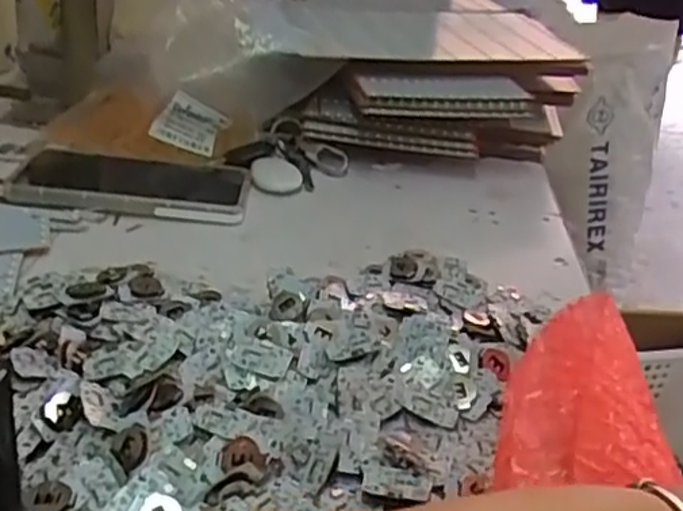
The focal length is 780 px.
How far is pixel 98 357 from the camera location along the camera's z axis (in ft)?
1.308

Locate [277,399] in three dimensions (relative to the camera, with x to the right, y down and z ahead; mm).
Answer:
(-32, 72, 394)

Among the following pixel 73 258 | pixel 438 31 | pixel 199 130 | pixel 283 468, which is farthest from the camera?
pixel 438 31

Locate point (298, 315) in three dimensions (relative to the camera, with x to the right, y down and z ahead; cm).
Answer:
(-2.4, 3.3, 43.2)

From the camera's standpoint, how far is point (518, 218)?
627mm

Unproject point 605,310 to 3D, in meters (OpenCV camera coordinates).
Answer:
(0.144, 0.030, 0.425)

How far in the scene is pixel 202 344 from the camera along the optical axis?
1.333 feet

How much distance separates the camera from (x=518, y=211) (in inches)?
25.08

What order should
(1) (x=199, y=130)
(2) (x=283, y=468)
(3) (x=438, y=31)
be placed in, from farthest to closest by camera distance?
(3) (x=438, y=31)
(1) (x=199, y=130)
(2) (x=283, y=468)

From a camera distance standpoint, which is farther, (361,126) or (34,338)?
(361,126)

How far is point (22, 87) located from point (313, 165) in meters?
0.289

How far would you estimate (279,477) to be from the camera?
353 mm

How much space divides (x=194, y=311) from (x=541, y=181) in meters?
0.373

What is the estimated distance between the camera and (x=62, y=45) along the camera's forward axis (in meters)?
0.674

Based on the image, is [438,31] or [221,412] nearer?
[221,412]

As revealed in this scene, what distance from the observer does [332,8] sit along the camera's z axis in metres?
0.724

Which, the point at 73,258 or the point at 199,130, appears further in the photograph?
the point at 199,130

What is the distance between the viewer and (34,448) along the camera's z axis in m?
0.357

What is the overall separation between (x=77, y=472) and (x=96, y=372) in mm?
63

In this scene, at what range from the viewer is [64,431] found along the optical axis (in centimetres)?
36.5

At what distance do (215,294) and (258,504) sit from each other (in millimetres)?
154

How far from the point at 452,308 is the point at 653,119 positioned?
1.238 meters

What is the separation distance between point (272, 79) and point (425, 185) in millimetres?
155
